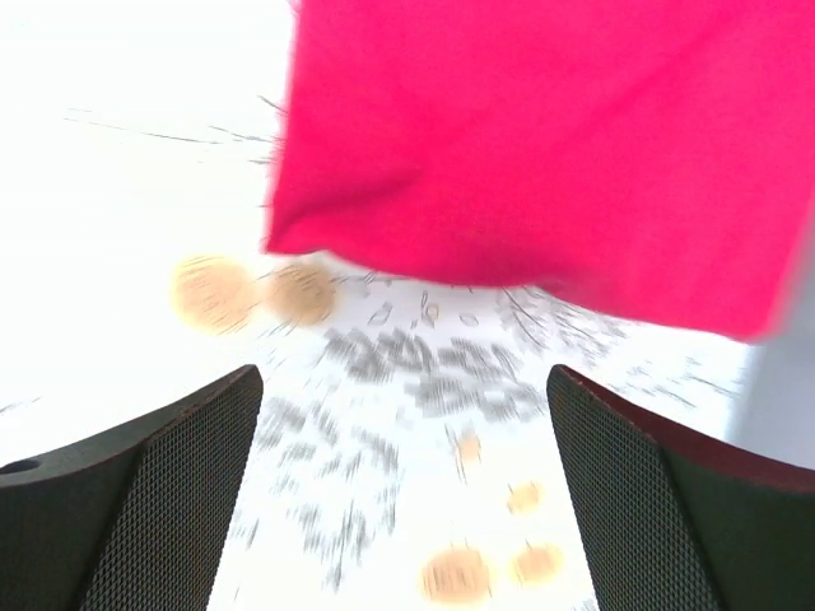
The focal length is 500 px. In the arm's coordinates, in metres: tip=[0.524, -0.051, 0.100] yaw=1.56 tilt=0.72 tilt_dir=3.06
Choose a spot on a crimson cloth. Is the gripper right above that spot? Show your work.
Crimson cloth: at (606, 153)
Spot straight below the gripper: (396, 329)
Offset right in the image ≈ 0.089 m
Offset up in the image ≈ 0.076 m
Image right, in the arm's axes = (cos(yaw), sin(yaw)) = (cos(1.56), sin(1.56)) = (0.011, 1.000)
Image up, in the arm's axes = (-sin(yaw), cos(yaw)) = (-1.000, 0.011)
Move = offset right × image right + offset up × image up = 0.089 × (0.011, 1.000) + 0.076 × (-1.000, 0.011) = (-0.075, 0.090) m
Goal = tip + move = (0.524, -0.051) + (-0.075, 0.090) = (0.449, 0.039) m
Length of the move = √((-0.075)² + 0.090²) = 0.117 m
Lined up (within 0.02 m)? 0.117 ≥ 0.02, so no
